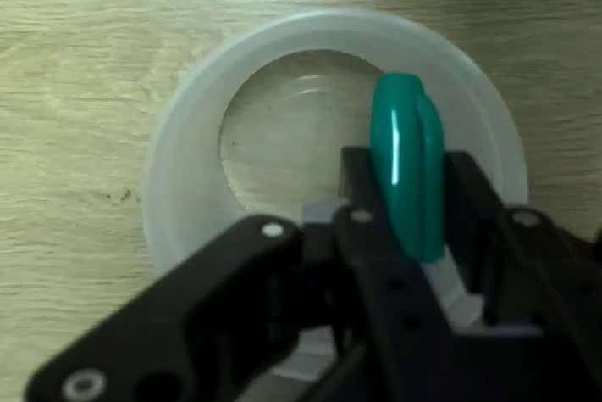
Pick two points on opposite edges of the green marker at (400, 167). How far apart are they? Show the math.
Actual size ~ 1.8 cm
Endpoints: (374, 167), (443, 167)
Size in the image = 443 - 374 = 69 px
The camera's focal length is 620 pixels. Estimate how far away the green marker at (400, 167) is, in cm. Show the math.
Distance = focal length * actual size / size in the image = 620 * 1.8 / 69 = 16.2 cm
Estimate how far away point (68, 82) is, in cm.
27.0
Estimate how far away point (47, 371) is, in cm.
8.5
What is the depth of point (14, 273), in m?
0.287
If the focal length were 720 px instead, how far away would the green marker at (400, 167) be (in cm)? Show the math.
Distance = focal length * actual size / size in the image = 720 * 1.8 / 69 = 18.8 cm
